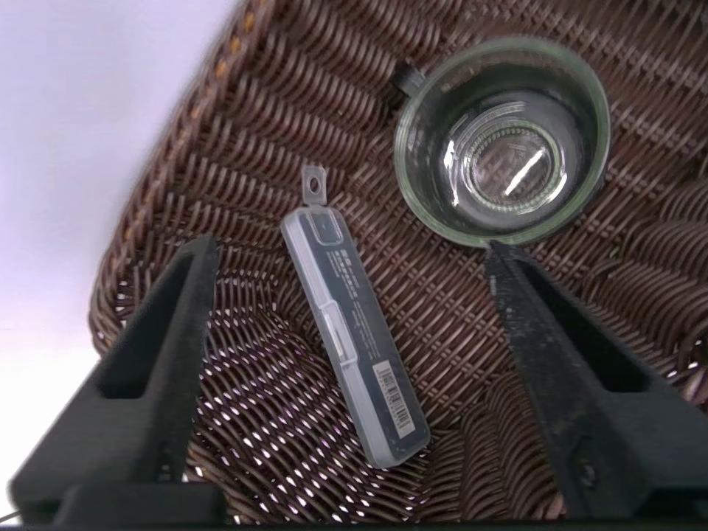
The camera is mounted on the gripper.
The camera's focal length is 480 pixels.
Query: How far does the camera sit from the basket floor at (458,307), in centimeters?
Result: It's about 23.9 cm away.
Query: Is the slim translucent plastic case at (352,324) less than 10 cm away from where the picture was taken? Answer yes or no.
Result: no
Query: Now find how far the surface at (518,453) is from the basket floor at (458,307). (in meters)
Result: 0.084 m or so.
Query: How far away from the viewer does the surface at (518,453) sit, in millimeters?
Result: Looks like 167 mm.
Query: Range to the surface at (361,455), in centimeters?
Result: 22.3 cm or so.
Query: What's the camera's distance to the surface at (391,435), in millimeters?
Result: That's 212 mm.
